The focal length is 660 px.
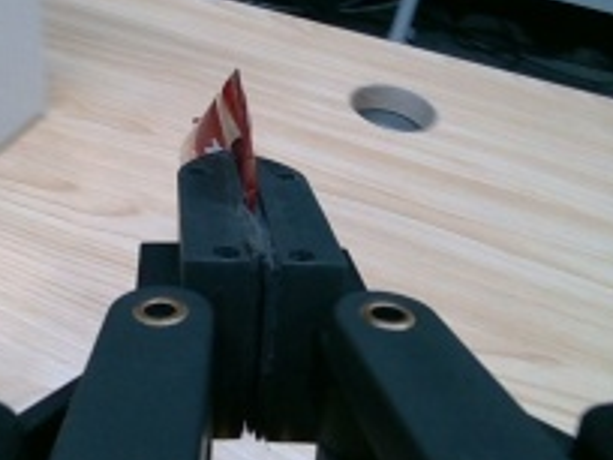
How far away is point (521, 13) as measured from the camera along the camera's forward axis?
7.018ft

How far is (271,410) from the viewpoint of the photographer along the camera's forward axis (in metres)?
0.085

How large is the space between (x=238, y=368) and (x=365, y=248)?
0.217m

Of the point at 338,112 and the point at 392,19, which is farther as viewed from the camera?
the point at 392,19

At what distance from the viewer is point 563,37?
2.123 m

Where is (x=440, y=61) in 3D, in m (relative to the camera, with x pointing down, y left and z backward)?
(-0.111, -0.086, -0.445)

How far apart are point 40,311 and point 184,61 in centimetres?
20.5

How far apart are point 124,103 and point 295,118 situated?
3.74 inches

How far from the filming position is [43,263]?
25.2cm

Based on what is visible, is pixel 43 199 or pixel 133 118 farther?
pixel 133 118

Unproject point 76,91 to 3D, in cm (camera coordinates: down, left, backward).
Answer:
(-7.7, 12.7, -34.5)

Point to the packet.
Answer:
(226, 124)

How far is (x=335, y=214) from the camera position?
31.1 cm

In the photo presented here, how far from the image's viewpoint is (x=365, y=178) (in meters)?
0.336

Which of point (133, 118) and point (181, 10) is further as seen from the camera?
point (181, 10)

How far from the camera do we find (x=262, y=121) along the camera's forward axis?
0.357m

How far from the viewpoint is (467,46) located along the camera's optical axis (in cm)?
199.4

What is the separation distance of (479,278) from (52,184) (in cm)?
19.3
